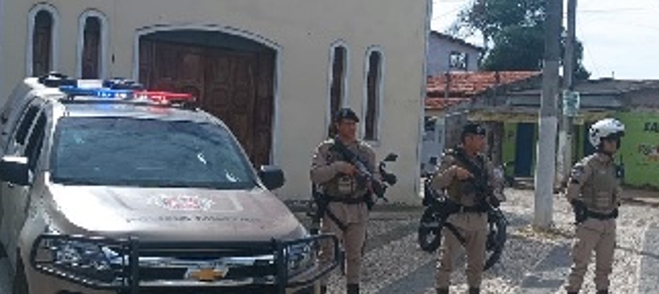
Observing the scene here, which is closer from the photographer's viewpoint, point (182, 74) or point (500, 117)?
point (182, 74)

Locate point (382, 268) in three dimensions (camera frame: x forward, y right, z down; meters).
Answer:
(12.27, 0.59, 1.36)

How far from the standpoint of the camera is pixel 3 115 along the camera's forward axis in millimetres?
10522

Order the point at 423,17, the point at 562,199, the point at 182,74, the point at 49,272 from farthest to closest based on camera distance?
the point at 562,199
the point at 423,17
the point at 182,74
the point at 49,272

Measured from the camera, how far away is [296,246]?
6.66 meters

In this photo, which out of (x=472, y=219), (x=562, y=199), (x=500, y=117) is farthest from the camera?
(x=500, y=117)

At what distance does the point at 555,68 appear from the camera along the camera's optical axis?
17.3m

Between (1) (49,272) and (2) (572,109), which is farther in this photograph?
(2) (572,109)

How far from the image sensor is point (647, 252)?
51.5 feet

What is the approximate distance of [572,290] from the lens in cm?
1002

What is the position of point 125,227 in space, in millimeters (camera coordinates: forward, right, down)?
(6264, -1166, 461)

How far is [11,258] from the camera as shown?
25.2ft

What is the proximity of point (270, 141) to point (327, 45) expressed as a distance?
1.91 meters

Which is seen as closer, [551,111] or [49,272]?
[49,272]

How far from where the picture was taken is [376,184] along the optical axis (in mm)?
9138

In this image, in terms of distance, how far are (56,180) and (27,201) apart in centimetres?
36

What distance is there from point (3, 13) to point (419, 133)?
7.97 m

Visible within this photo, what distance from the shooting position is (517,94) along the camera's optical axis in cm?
3666

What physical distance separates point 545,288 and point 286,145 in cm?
664

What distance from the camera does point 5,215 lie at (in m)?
8.50

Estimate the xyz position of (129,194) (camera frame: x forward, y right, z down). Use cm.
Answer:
(686, -125, 30)

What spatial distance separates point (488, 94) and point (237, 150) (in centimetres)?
2935

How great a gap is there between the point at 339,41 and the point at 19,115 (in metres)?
9.27
